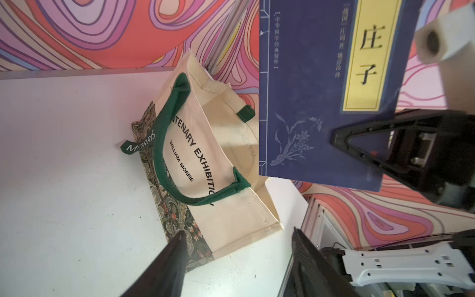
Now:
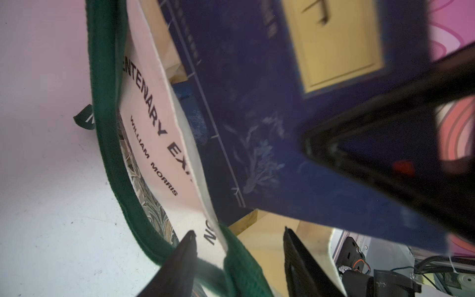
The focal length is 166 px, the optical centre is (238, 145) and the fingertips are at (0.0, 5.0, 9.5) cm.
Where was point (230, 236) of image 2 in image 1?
[236, 171]
